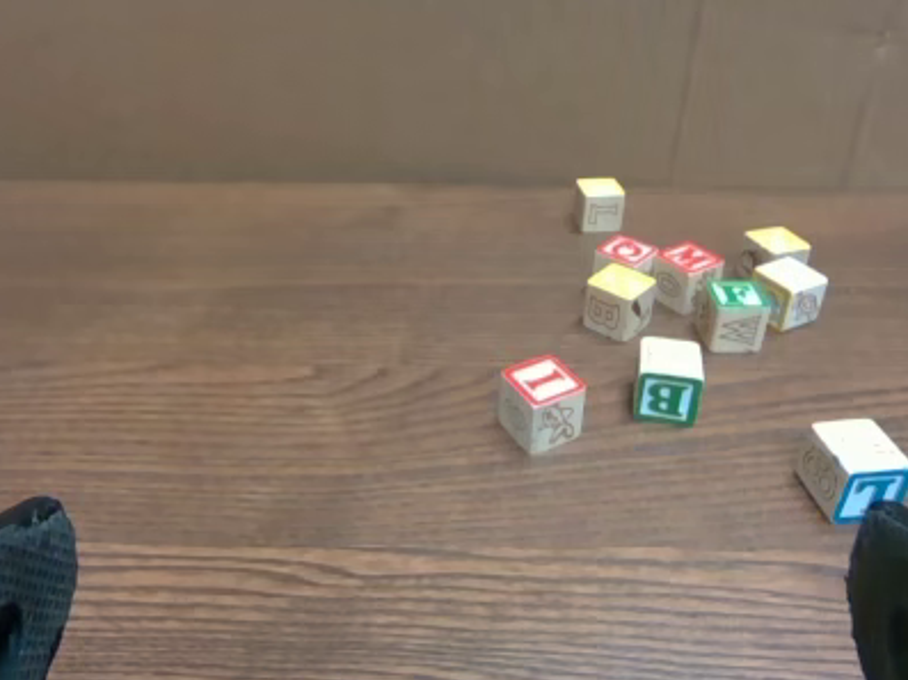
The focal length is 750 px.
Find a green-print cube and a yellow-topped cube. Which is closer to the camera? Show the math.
Green-print cube: pixel (671, 365), depth ≈ 35.7 cm
Yellow-topped cube: pixel (620, 287), depth ≈ 41.7 cm
Comparison: 35.7 < 41.7
Closer to the camera: green-print cube
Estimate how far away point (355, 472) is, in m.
0.34
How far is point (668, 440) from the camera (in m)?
0.35
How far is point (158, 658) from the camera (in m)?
0.26
